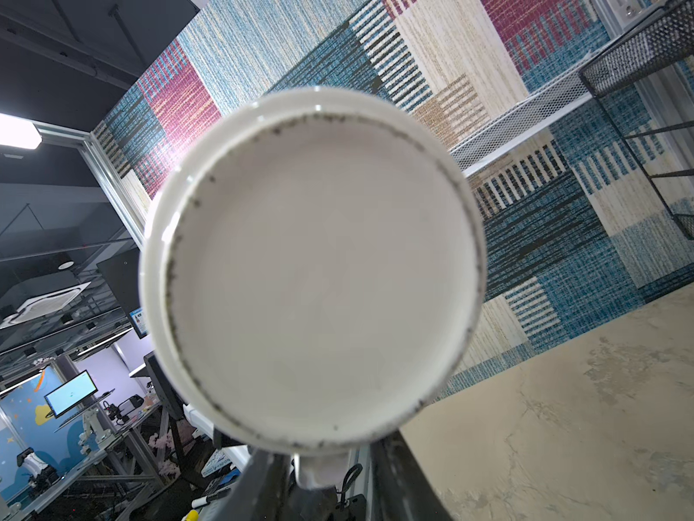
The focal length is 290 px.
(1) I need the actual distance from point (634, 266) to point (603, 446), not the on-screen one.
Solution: 37.6 cm
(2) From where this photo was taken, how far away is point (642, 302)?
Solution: 59.8 cm
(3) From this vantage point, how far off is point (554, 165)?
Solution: 58.0 cm
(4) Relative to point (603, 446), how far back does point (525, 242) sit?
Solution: 23.3 cm
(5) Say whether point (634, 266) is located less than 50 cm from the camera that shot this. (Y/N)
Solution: N
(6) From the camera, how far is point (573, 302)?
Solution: 61.5 cm
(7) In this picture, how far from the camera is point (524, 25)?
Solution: 54.4 cm
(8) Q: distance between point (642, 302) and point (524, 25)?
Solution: 53.9 cm
